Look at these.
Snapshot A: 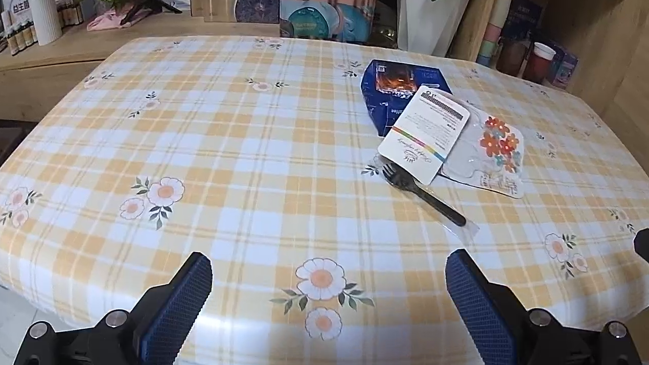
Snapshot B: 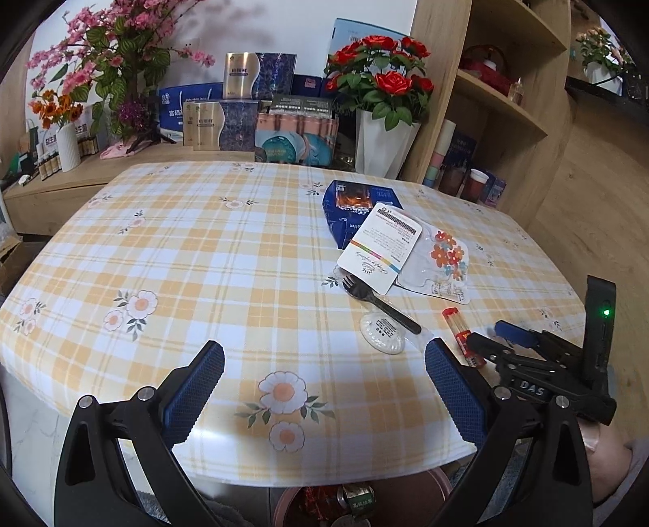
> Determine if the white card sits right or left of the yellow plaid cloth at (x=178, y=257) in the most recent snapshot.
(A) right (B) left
A
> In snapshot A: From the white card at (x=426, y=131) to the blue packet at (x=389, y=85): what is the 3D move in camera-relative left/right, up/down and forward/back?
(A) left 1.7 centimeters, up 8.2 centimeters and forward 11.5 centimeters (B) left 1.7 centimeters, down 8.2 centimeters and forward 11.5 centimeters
A
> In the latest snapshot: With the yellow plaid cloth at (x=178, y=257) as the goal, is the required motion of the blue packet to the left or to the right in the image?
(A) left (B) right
A
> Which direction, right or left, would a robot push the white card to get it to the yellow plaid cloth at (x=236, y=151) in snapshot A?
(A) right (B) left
B
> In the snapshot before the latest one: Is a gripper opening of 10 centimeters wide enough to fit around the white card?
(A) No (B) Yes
B
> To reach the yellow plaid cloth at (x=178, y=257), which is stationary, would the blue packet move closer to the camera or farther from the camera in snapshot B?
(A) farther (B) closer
B
